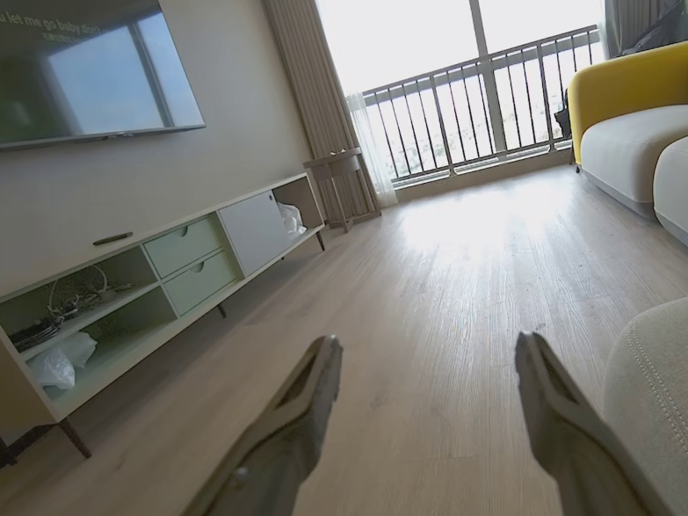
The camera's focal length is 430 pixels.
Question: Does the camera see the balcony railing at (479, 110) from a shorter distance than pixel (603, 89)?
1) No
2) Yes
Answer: 1)

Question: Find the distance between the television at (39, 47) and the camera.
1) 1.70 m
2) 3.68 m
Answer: 1)

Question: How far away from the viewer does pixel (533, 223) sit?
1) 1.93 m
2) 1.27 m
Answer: 1)

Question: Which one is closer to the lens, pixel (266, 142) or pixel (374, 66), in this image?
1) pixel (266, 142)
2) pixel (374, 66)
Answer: 1)

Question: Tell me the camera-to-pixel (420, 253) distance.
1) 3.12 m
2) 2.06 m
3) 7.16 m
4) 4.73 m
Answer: 2)

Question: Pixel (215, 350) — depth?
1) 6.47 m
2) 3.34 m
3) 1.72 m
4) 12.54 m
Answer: 3)

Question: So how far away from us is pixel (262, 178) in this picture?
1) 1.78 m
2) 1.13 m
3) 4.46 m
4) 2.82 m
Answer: 4)

